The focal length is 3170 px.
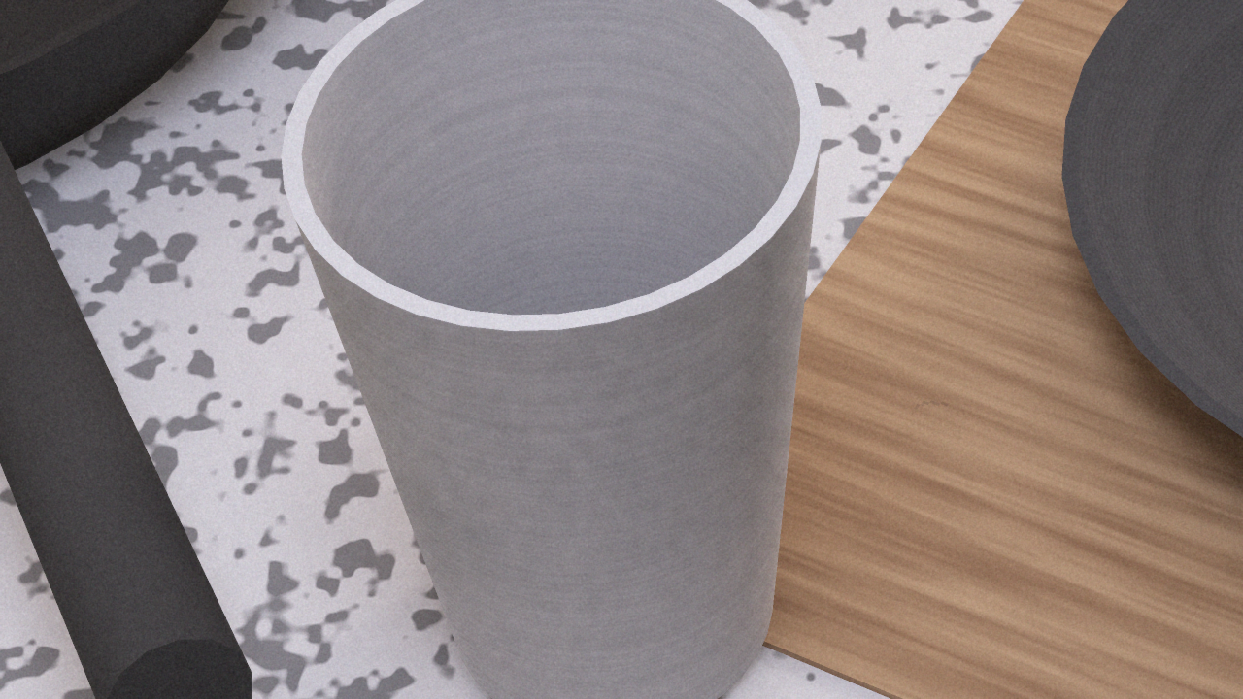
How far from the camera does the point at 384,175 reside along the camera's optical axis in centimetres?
49.1

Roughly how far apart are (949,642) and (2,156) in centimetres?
19.0

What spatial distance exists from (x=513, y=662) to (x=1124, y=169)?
152 millimetres

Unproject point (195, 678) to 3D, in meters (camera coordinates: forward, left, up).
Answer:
(0.454, 0.061, -0.047)

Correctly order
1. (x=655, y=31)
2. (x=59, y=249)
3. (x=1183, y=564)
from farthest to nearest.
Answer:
(x=59, y=249)
(x=1183, y=564)
(x=655, y=31)

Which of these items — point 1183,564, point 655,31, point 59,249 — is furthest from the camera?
point 59,249

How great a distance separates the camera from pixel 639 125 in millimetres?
502

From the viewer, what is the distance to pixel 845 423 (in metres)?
0.56

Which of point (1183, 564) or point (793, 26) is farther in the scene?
point (793, 26)

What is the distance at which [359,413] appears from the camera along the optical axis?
578mm

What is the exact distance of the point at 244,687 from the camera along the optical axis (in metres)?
0.46

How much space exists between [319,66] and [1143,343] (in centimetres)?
15.5

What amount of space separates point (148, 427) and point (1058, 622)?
0.17 meters

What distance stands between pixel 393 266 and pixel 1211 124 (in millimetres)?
176

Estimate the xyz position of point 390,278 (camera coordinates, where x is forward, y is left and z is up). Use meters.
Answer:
(0.500, 0.036, 0.011)

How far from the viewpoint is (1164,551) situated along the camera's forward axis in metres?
0.54

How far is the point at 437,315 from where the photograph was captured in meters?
0.44

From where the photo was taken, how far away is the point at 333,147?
476mm

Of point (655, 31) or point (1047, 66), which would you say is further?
point (1047, 66)

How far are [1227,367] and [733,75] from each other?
11.6 cm

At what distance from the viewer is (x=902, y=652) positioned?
53.0cm

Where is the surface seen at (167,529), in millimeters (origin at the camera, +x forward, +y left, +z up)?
(475, 68, -27)

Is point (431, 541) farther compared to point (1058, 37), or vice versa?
point (1058, 37)
